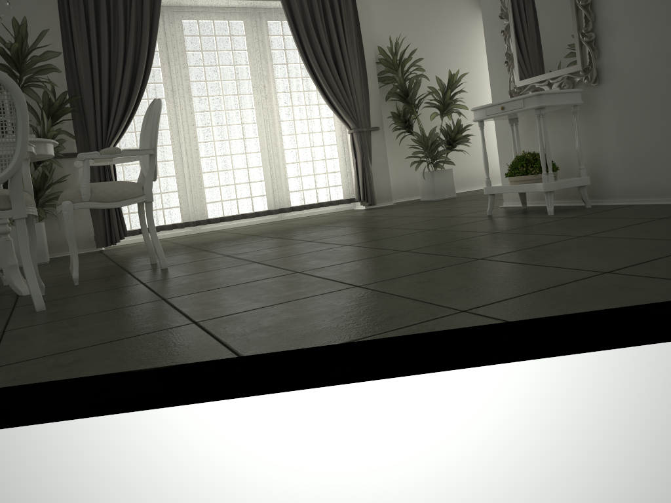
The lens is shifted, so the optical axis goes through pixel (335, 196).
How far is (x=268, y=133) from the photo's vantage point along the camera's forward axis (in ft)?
21.0

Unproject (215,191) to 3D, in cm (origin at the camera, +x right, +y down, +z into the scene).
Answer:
(-127, -6, 612)

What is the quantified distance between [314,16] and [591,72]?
354 cm

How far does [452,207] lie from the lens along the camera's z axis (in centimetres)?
543

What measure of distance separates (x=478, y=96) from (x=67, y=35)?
533cm

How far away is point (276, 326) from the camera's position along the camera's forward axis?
1.71 m

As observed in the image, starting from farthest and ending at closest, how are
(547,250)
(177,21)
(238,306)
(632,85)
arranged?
(177,21)
(632,85)
(547,250)
(238,306)

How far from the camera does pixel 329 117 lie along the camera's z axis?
6742mm

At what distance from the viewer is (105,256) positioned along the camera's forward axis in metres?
4.91

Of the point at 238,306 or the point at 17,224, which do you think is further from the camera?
the point at 17,224

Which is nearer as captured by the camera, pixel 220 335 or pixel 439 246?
pixel 220 335

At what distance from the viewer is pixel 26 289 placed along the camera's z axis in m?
3.11

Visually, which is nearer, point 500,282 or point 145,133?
point 500,282

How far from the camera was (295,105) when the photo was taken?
6630 mm

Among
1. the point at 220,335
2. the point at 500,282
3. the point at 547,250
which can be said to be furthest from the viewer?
the point at 547,250

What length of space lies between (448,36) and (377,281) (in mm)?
6508

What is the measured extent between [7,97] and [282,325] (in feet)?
5.33

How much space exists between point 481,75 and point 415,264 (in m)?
6.36

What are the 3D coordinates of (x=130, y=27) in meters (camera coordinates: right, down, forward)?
(-2.00, -1.65, 5.64)

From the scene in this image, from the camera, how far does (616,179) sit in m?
3.89

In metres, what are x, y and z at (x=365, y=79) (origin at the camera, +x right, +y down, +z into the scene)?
(0.36, -1.39, 6.85)

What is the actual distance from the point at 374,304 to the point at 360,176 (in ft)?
15.9

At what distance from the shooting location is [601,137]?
395 centimetres
